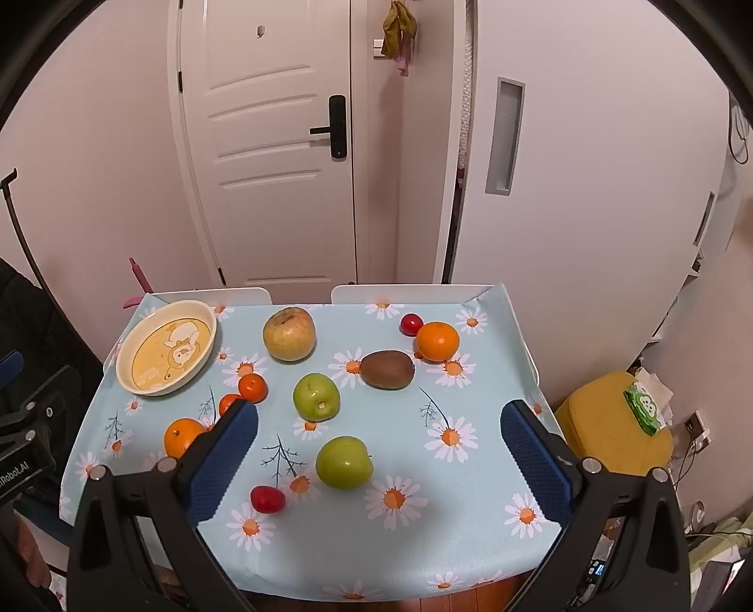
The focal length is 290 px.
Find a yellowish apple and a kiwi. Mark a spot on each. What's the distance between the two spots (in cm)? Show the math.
Yellowish apple: pixel (288, 333), depth ≈ 33.9 cm
Kiwi: pixel (387, 370), depth ≈ 33.1 cm
Gap in the image plane ≈ 12.6 cm
Depth gap = 33.9 − 33.1 = 0.8 cm
Total distance = √(gap in the image plane² + depth gap²) = √(12.6² + 0.8²) = 12.6 cm
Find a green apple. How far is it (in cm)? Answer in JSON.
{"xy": [345, 462], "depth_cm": 23.5}
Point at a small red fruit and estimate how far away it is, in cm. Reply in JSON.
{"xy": [411, 324], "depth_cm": 40.3}
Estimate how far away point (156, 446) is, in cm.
26.0
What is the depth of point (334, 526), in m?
0.223
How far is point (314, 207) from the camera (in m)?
1.184
